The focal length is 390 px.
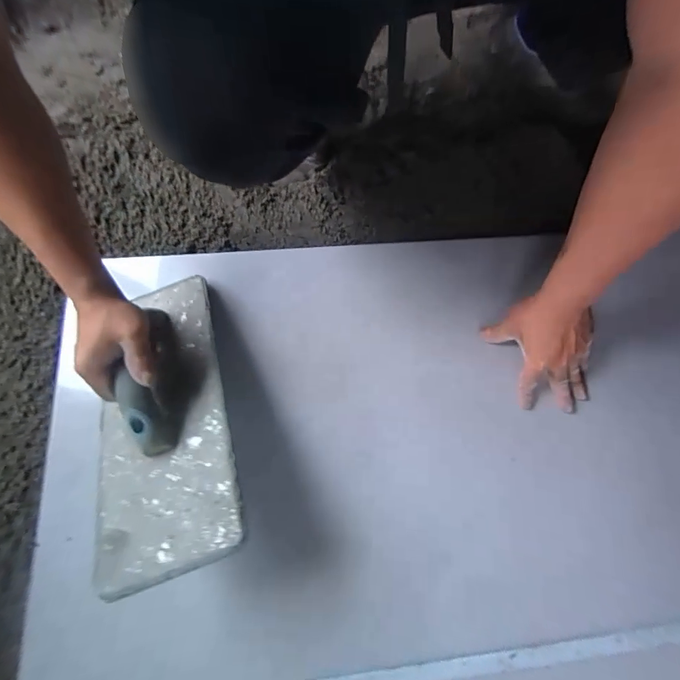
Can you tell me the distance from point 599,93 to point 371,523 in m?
0.747

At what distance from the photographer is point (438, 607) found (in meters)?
0.460

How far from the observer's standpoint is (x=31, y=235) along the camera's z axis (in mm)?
354

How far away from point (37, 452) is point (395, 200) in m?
0.602

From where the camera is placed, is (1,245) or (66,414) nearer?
(66,414)

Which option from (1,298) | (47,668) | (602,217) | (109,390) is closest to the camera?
(602,217)

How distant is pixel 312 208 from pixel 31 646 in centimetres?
63.5

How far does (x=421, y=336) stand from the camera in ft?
1.773

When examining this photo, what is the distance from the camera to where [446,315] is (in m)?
0.540

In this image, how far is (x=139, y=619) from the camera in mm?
418

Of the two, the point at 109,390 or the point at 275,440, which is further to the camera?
the point at 275,440

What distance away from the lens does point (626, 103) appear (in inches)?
9.69

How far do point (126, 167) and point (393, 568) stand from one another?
2.277 ft

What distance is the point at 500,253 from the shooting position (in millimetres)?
537

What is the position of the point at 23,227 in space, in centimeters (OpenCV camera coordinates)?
(-28.6, -10.3, 35.1)

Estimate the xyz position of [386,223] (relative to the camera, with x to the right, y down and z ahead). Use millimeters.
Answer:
(69, -173, 564)

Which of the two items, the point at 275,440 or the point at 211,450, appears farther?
the point at 275,440

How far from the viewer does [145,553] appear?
36.0 cm

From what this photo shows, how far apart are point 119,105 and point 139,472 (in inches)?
27.09

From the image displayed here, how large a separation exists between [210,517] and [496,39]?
0.781m

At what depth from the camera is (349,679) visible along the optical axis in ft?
1.443

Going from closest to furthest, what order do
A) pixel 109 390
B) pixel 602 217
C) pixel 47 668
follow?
pixel 602 217, pixel 109 390, pixel 47 668

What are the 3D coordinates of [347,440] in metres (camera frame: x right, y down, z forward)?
(0.011, 0.135, 0.526)
